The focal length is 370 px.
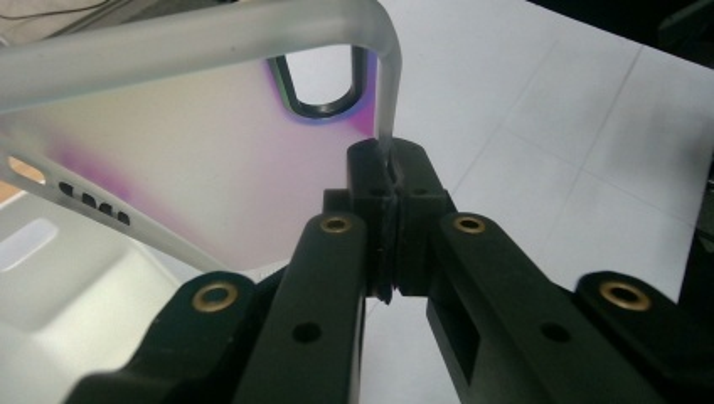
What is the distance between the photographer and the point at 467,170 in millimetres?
360

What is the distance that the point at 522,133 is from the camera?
1.274 feet

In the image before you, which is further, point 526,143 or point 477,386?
point 526,143

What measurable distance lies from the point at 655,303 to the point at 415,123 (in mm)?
342

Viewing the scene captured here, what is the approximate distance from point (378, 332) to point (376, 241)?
0.685 ft

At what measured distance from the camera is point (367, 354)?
27.1 centimetres

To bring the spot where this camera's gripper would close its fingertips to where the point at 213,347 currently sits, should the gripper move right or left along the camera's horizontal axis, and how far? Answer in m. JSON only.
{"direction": "left", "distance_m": 0.026}

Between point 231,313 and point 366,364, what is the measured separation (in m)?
0.233

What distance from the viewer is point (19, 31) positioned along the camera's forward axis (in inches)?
53.74

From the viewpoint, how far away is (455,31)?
1.548 feet

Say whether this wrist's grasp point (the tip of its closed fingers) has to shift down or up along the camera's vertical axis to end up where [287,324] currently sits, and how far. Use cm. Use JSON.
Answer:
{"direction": "down", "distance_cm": 2.3}

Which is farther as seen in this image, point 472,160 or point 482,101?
point 482,101

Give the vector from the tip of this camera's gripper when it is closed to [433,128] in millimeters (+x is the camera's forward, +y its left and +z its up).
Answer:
(278, -76, 73)

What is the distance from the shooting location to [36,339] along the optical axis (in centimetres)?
26.4

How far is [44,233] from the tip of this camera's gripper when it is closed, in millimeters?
245

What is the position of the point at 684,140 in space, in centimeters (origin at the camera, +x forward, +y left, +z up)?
(39.5, -35.7, 6.7)

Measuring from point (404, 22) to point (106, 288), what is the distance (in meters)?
0.441

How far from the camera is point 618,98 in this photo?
0.423 m

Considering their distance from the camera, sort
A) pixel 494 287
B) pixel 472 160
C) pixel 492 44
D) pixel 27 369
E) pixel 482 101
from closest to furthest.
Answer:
1. pixel 494 287
2. pixel 27 369
3. pixel 472 160
4. pixel 482 101
5. pixel 492 44

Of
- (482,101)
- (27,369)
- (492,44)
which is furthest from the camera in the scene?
(492,44)

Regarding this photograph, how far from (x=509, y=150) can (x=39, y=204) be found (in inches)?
15.25

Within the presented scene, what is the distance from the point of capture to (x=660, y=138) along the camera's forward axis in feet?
1.298

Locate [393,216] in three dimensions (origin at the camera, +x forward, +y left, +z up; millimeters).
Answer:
(91, -9, -3)

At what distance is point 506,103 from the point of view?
0.410 m

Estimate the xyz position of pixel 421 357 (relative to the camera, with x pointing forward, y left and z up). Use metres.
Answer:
(0.272, -0.048, -0.116)

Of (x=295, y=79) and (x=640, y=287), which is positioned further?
(x=295, y=79)

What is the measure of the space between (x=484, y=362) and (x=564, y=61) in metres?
0.499
